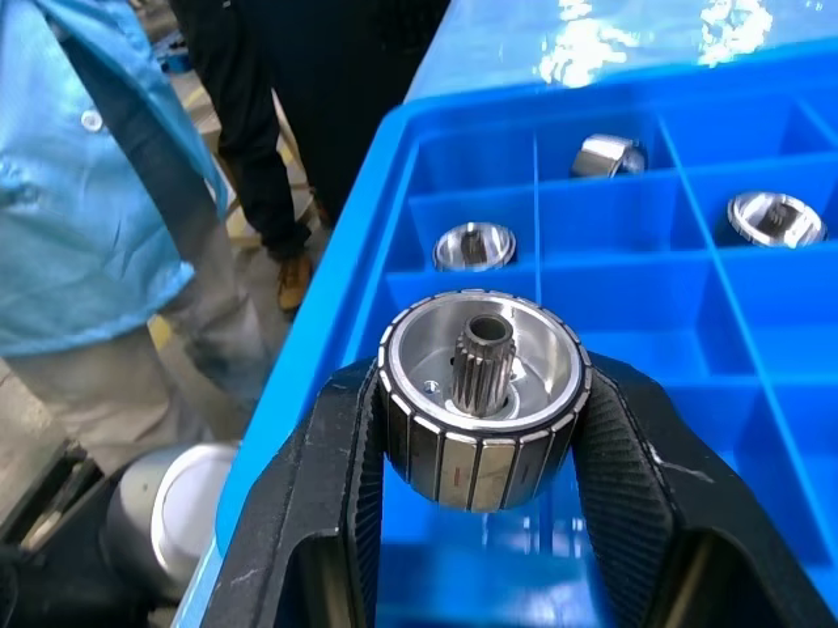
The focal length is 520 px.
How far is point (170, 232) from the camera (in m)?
0.635
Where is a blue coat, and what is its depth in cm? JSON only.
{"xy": [79, 196], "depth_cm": 46.5}
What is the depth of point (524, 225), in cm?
20.9
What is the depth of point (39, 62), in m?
0.423
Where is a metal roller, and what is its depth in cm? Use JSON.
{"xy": [483, 394], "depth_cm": 7.9}
